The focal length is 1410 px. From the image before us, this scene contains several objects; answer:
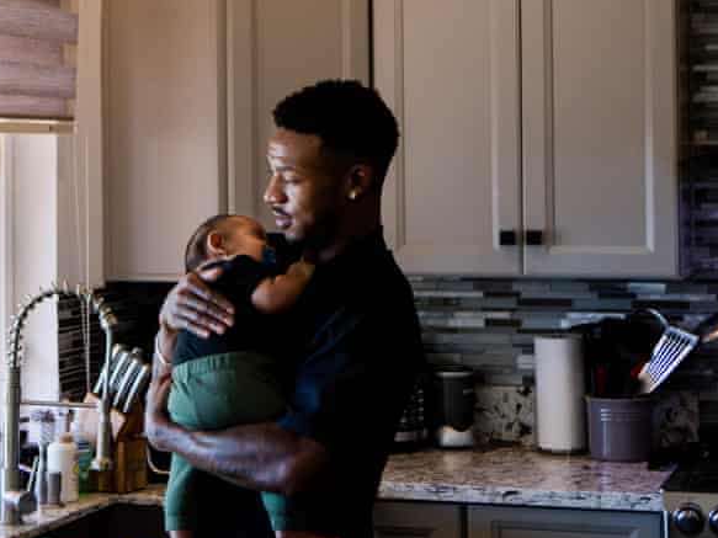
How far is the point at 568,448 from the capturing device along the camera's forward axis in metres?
3.63

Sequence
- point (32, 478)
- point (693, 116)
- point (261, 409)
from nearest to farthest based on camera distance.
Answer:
point (261, 409) → point (32, 478) → point (693, 116)

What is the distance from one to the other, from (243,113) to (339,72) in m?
0.27

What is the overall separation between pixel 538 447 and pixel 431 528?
21.7 inches

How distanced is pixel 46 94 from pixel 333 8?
771 millimetres

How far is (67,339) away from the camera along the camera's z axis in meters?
3.50

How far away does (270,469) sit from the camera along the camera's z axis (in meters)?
1.71

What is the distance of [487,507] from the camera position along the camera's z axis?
3227 millimetres

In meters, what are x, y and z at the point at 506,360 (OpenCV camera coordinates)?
(0.41, 0.25, 3.90)

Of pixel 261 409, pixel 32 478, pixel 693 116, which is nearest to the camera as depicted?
pixel 261 409

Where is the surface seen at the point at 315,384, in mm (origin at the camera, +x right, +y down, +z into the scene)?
(-52, 139, 1691)

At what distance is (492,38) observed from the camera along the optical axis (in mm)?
3519

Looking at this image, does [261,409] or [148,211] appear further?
[148,211]

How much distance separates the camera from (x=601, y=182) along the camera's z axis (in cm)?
347

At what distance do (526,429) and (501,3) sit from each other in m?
1.15

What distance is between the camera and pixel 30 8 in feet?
10.6

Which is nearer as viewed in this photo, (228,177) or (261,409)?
(261,409)

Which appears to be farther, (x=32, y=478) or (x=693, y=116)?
(x=693, y=116)

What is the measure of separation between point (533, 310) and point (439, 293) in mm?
265

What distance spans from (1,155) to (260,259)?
148 cm

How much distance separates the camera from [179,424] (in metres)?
1.84

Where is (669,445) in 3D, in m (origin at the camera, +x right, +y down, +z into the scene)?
(0.81, 0.46, 3.75)

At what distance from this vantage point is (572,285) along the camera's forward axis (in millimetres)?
3829
